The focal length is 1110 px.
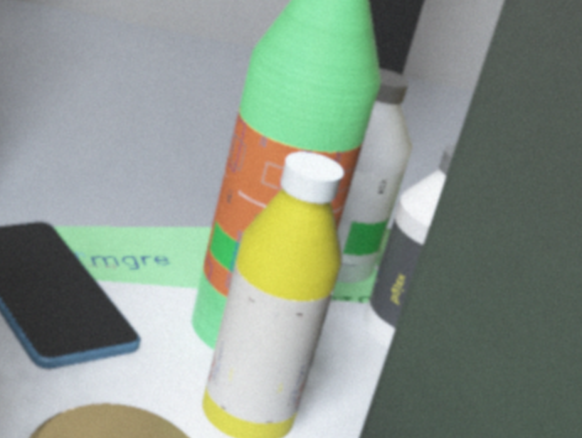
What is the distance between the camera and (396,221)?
72.6 cm

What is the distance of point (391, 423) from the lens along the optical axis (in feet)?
1.476

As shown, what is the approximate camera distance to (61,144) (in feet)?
9.336

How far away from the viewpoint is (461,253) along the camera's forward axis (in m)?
0.411

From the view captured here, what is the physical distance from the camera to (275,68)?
609mm

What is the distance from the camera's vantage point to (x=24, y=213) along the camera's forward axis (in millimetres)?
2504

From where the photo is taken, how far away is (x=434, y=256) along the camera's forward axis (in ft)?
1.362

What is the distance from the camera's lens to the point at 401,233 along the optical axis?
2.358 ft

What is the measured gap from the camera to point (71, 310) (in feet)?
2.226
